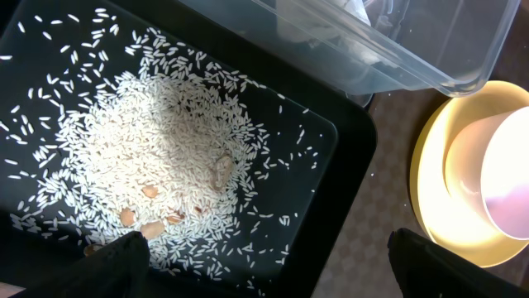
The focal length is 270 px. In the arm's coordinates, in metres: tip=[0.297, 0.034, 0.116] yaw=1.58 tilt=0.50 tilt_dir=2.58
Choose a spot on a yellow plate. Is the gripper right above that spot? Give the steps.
Yellow plate: pixel (456, 228)
Where the gripper would land: (221, 186)
Offset right in the picture ≈ 0.244 m
Offset up in the picture ≈ -0.054 m
Picture right, in the arm's axes = (cos(yaw), sin(yaw)) = (cos(1.58), sin(1.58)) = (-0.009, 1.000)
Picture up, in the arm's axes = (-sin(yaw), cos(yaw)) = (-1.000, -0.009)
Move = offset right * picture right + offset up * picture up = 0.244 * (-0.009, 1.000) + (-0.054) * (-1.000, -0.009) = (0.052, 0.244) m
Goal = tip + move = (0.297, 0.034) + (0.052, 0.244) = (0.349, 0.278) m
Length of the move = sqrt(0.052^2 + 0.244^2) = 0.249 m
Lined up (within 0.02 m)? 0.249 >= 0.02, so no
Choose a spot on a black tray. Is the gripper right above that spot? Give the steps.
Black tray: pixel (171, 16)
Where the gripper would land: (221, 186)
Offset right in the picture ≈ -0.036 m
Offset up in the picture ≈ 0.120 m
Picture right, in the arm's axes = (cos(yaw), sin(yaw)) = (cos(1.58), sin(1.58)) = (-0.009, 1.000)
Picture up, in the arm's axes = (-sin(yaw), cos(yaw)) = (-1.000, -0.009)
Move = offset right * picture right + offset up * picture up = -0.036 * (-0.009, 1.000) + 0.120 * (-1.000, -0.009) = (-0.120, -0.037) m
Goal = tip + move = (0.297, 0.034) + (-0.120, -0.037) = (0.177, -0.003) m
Length of the move = sqrt((-0.120)^2 + (-0.037)^2) = 0.126 m
Lined up (within 0.02 m)? 0.126 >= 0.02, so no
